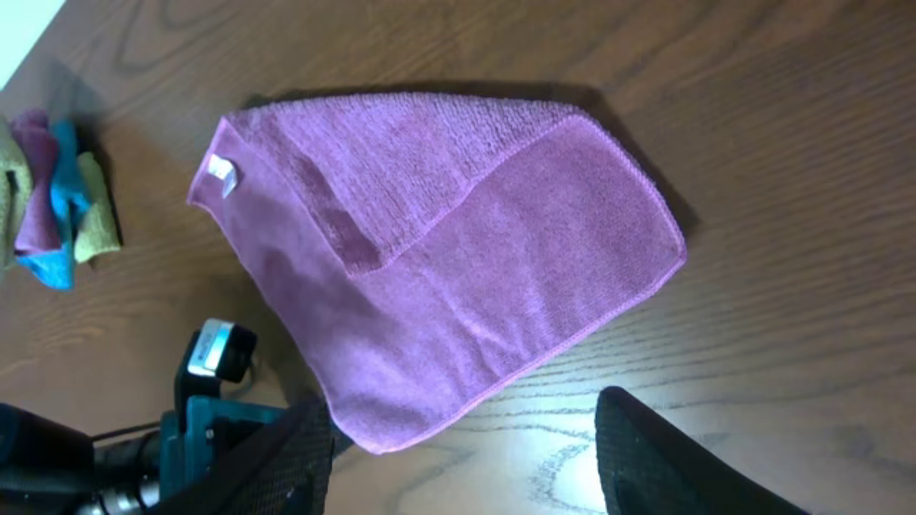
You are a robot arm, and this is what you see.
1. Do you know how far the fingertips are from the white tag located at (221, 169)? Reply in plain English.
roughly 37.7 centimeters
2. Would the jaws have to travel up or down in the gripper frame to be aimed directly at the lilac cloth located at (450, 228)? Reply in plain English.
Shift down.
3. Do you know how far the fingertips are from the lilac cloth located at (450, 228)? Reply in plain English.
roughly 21.6 centimeters
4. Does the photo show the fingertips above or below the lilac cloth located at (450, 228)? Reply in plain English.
In the photo, the fingertips are below the lilac cloth located at (450, 228).
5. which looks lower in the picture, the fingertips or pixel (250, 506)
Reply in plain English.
In the picture, pixel (250, 506) appears lower than the fingertips.
